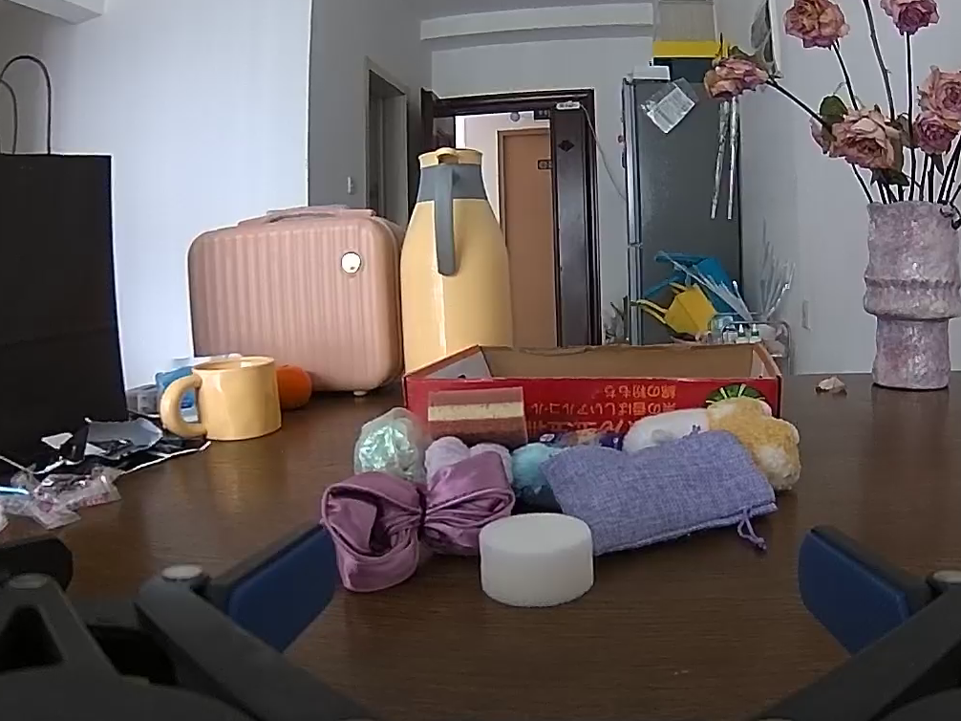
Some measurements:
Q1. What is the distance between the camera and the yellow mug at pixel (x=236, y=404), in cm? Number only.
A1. 67.3

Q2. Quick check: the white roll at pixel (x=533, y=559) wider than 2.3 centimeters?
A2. Yep.

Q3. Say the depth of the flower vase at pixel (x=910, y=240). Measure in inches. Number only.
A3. 31.1

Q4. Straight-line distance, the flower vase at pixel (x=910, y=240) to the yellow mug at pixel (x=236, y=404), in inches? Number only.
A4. 31.1

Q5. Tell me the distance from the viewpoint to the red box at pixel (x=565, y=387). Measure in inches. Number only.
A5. 23.0

